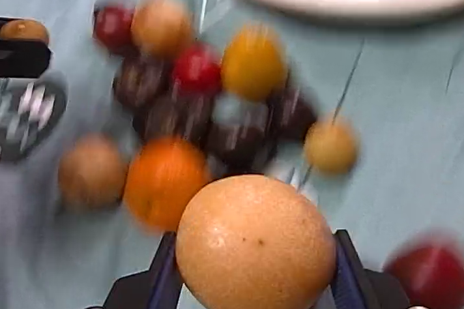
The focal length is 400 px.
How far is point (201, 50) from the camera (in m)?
0.233
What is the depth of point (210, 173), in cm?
19.8
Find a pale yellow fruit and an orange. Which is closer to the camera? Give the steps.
Pale yellow fruit: pixel (255, 245), depth ≈ 9.4 cm
Orange: pixel (167, 171), depth ≈ 18.0 cm
Comparison: 9.4 < 18.0
Closer to the camera: pale yellow fruit
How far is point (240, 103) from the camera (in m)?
0.236
